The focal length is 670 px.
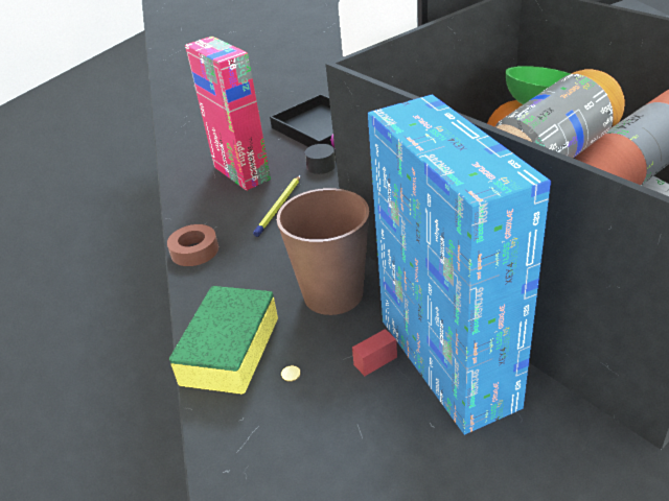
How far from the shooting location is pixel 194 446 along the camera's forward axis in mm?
578

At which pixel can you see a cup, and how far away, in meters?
[331, 259], 0.633 meters

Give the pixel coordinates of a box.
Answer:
(229, 111)

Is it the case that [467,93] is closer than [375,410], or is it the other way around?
[375,410]

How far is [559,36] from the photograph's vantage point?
0.771 metres

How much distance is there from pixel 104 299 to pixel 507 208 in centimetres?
165.3

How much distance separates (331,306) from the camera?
26.81 inches

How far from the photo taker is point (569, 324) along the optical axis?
547 millimetres

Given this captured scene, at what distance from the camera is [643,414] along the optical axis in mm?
526

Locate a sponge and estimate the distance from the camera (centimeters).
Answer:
(225, 339), 62.4 centimeters

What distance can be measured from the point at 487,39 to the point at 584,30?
0.109 m

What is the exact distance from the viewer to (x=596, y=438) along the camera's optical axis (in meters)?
0.542

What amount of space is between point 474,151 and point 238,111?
0.440 meters

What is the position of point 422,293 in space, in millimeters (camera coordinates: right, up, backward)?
(73, -36, -545)

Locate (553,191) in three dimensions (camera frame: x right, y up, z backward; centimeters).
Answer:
(16.4, 4.4, -49.5)

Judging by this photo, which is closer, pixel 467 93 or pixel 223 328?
pixel 223 328

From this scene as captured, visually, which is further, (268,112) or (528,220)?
(268,112)

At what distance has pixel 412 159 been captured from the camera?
479 millimetres

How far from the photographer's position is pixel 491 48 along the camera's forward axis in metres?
0.795

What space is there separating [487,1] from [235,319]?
0.457m
